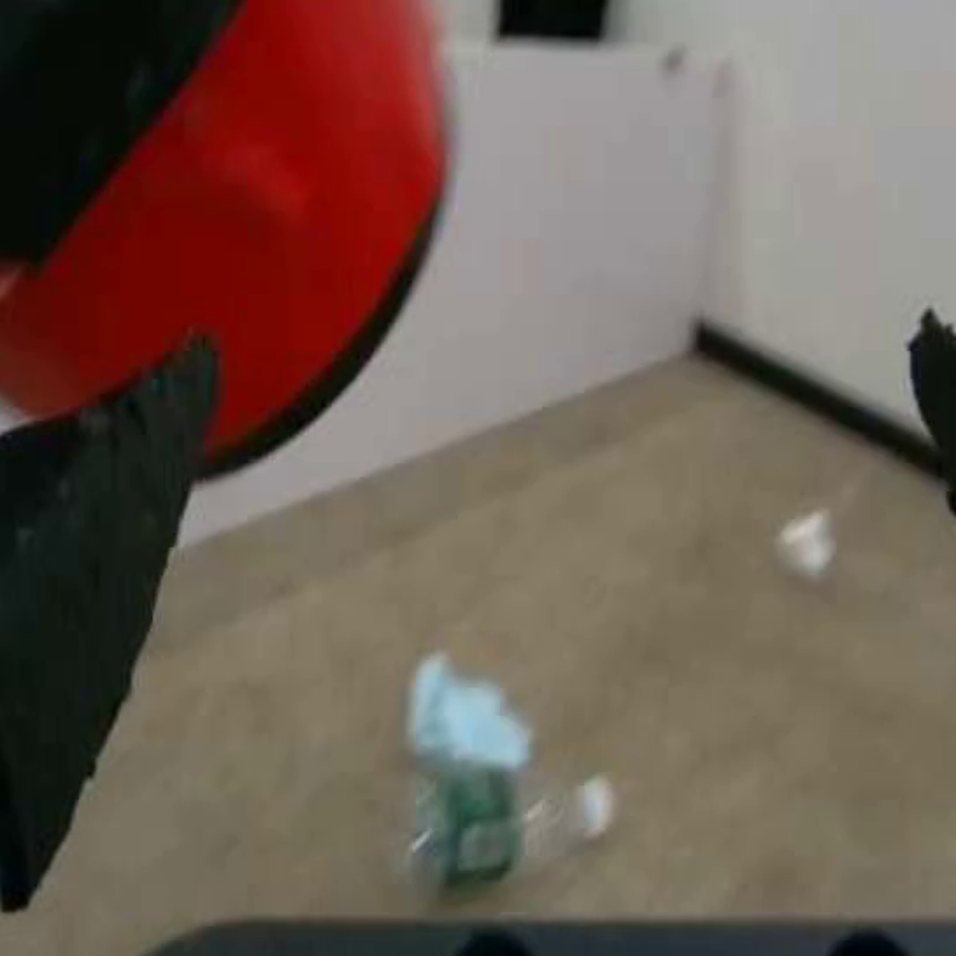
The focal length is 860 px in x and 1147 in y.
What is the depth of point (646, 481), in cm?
118.2
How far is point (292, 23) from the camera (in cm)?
20.7
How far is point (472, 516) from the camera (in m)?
1.064
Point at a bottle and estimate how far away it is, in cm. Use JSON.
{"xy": [485, 832], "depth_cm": 61.9}
